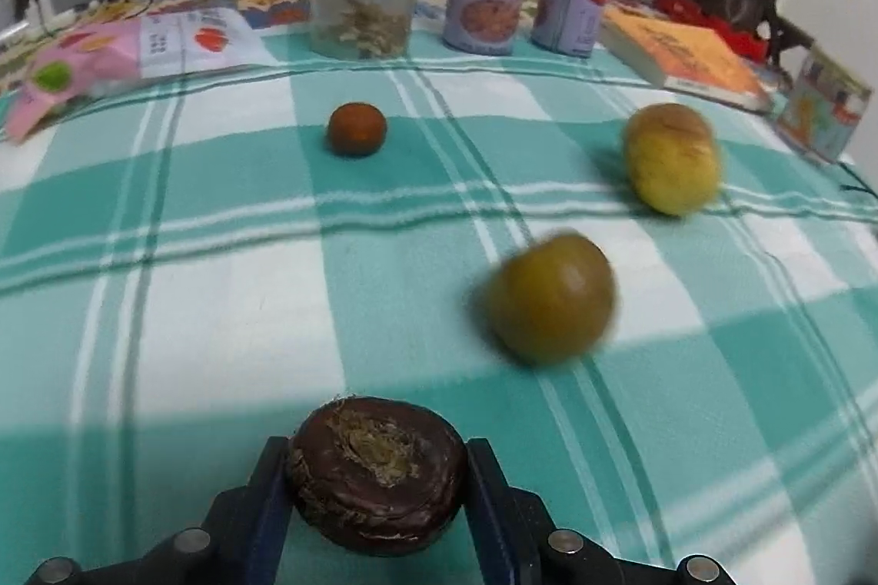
As a shutter curtain closes across the frame starting from the left, which is hidden last, the orange book or the dark brown wrinkled fruit at <374, 470>? the orange book
Does moving the orange book rightward, as the camera sees it, eat into the gap between it and the dark brown wrinkled fruit at <374, 470>? no
If the gripper traveled in a straight line from the camera to each object, which trip would be longer, the orange book or the dark brown wrinkled fruit at <374, 470>? the orange book
